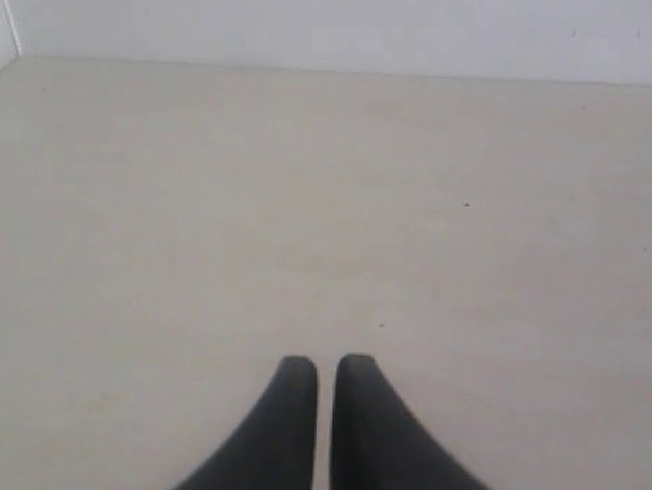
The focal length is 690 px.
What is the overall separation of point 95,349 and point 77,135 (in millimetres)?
277

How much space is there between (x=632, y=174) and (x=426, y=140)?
0.517 ft

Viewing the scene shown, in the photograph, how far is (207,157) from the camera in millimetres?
558

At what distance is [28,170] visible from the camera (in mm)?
551

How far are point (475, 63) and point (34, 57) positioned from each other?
0.46 m

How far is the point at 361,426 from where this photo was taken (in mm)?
89

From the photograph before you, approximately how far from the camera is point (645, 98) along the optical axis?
24.34 inches

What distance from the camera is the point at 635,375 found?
349 mm

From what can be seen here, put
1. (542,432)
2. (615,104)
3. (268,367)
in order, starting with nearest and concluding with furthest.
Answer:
(542,432)
(268,367)
(615,104)

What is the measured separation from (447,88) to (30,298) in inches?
16.20

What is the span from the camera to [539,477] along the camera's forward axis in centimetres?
30.4

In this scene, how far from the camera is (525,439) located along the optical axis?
1.053ft

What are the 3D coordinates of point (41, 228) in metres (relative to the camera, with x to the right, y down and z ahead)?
(-0.195, -0.011, 0.483)

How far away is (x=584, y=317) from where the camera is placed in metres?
0.39

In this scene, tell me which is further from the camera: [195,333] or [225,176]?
[225,176]

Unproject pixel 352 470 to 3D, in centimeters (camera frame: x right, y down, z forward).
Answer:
(0.3, 2.8, 8.6)

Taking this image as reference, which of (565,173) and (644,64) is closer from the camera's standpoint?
(565,173)

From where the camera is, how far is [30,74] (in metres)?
0.72

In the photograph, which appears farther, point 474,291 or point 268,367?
point 474,291

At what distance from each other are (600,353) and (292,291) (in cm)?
17.5

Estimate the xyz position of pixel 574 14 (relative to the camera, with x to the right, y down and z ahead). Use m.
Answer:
(0.219, -0.202, 0.616)

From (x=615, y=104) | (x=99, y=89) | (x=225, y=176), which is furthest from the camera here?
(x=99, y=89)

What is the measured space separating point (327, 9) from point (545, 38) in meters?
0.20
